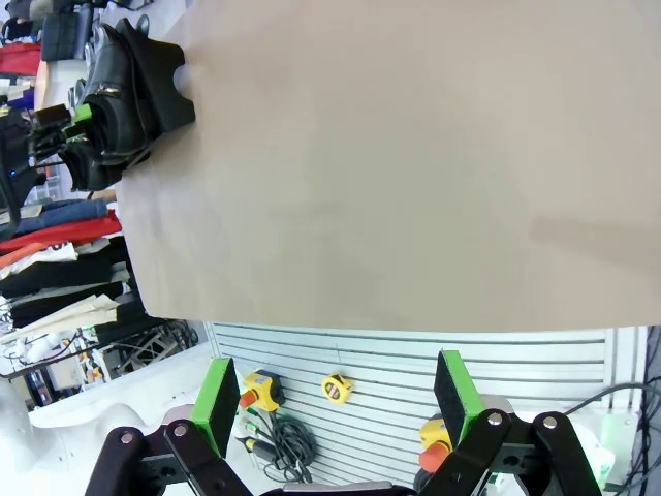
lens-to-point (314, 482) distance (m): 0.90
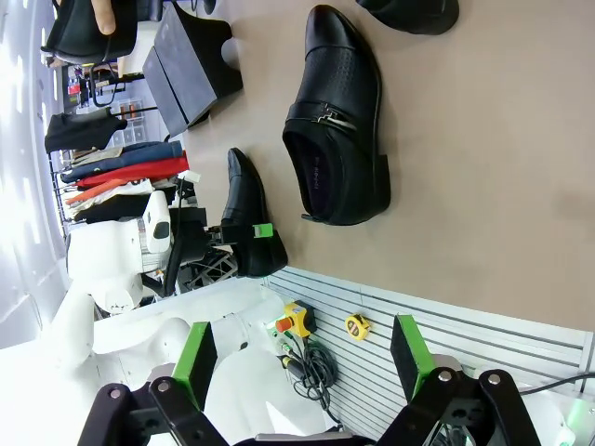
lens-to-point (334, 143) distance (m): 0.34
